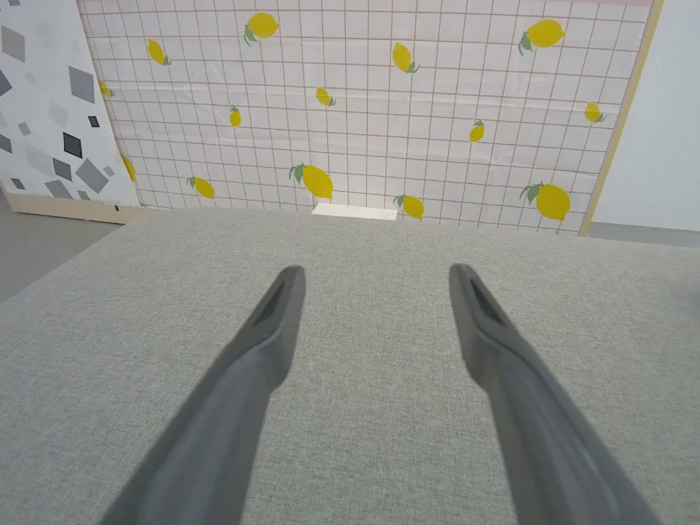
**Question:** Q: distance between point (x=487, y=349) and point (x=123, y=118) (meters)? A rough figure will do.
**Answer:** 1.19 meters

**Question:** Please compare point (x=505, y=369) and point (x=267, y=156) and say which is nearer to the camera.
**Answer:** Point (x=505, y=369)

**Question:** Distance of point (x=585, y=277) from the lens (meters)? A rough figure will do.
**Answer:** 0.32 meters

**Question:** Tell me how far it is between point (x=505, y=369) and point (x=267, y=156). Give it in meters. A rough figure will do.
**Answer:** 0.97 meters

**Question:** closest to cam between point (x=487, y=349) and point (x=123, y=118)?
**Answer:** Point (x=487, y=349)

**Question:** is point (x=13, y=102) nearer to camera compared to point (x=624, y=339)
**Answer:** No

